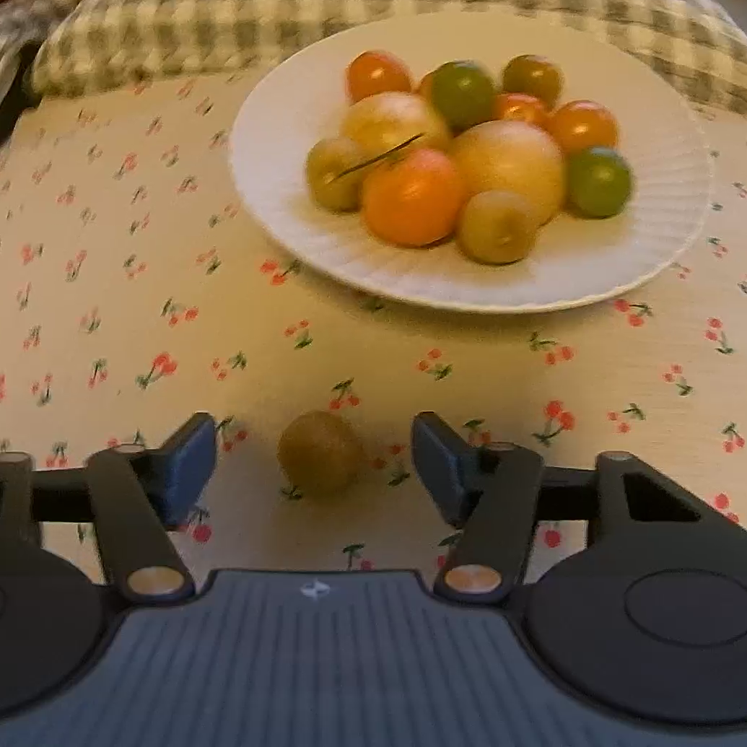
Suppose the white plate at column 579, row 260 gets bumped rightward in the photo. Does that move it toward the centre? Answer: No
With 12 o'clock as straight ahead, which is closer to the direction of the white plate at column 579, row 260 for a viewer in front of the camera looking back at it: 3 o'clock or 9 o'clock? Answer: 9 o'clock
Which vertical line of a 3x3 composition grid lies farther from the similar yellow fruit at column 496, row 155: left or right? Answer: Left
